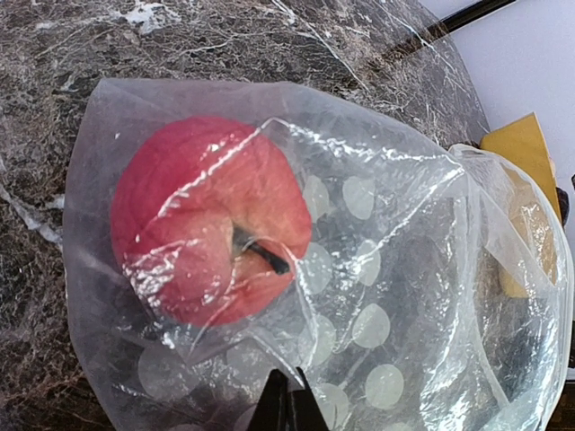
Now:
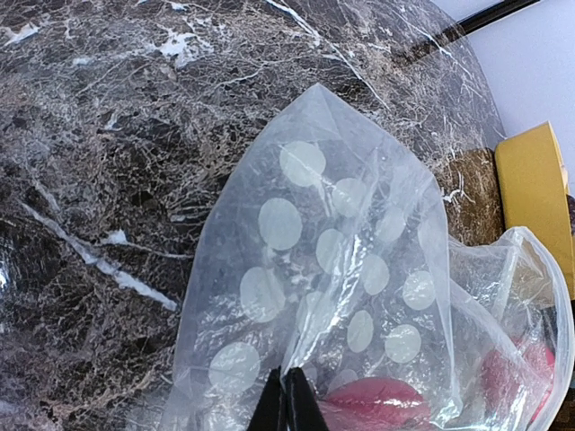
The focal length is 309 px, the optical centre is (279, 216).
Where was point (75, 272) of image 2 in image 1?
[16, 238]
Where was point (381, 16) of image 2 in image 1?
[360, 4]
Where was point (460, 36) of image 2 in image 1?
[443, 33]
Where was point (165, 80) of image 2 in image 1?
[128, 45]
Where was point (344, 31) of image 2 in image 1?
[321, 13]
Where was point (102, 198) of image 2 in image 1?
[51, 160]
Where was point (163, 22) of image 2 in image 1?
out of view
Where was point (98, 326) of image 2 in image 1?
[37, 300]
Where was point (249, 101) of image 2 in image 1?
[216, 69]
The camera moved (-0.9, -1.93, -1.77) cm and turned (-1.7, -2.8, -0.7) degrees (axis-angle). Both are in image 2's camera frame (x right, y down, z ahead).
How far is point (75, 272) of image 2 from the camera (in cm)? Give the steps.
Same point in image 1: (16, 238)
Lens distortion: too large to triangulate
Depth by eye ≈ 11.0 cm
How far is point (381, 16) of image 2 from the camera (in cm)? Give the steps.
Same point in image 1: (360, 4)
Lens distortion: too large to triangulate
Depth by eye ≈ 29.9 cm
